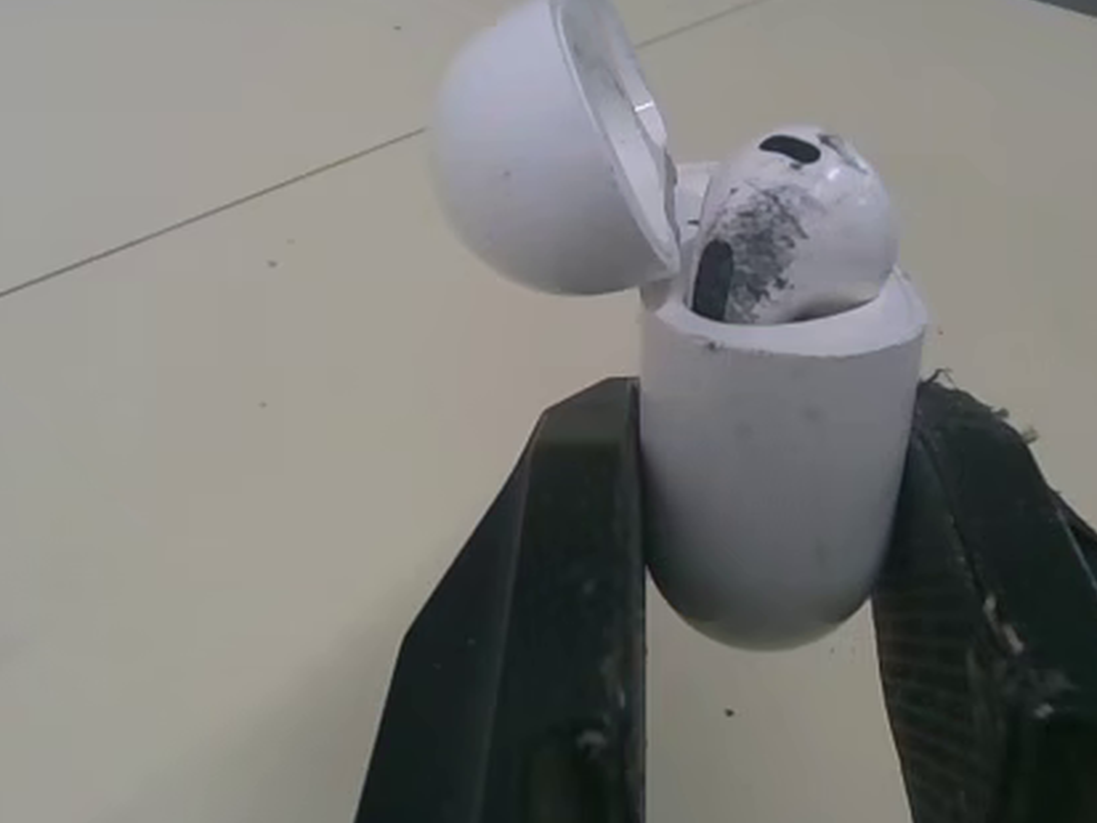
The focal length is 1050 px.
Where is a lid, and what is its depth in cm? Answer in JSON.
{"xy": [551, 165], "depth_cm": 6.7}
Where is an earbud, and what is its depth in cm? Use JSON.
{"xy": [800, 219], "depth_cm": 7.0}
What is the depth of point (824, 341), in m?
0.069
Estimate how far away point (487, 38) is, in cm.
7.2
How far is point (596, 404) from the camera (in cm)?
7.9
